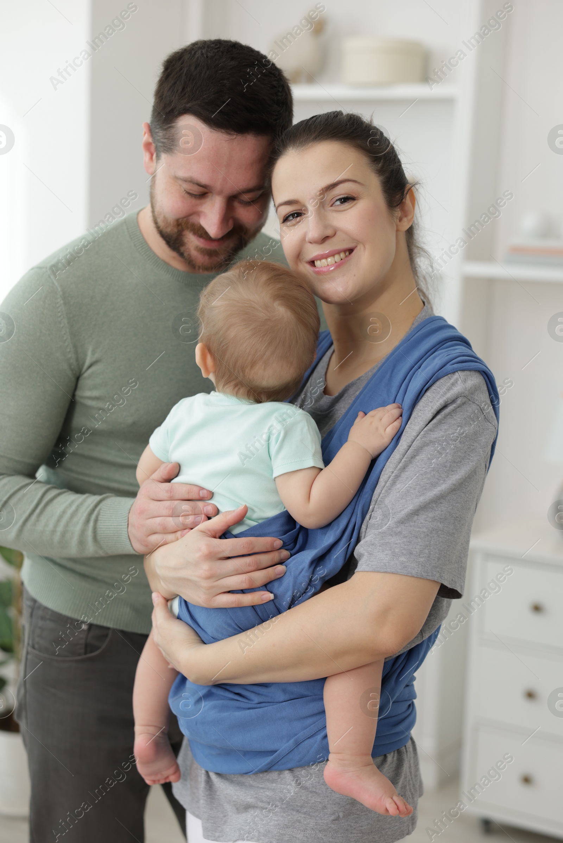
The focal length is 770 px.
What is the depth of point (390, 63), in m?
2.621
